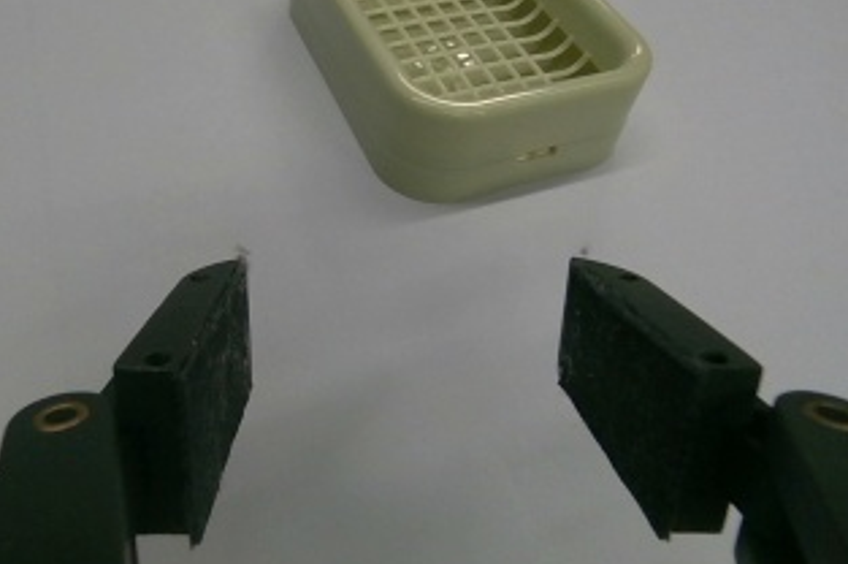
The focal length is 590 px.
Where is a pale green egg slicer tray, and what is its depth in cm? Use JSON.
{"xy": [483, 63], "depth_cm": 18.8}
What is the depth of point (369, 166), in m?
0.18
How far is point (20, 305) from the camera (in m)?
0.15
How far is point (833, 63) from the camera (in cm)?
23.1
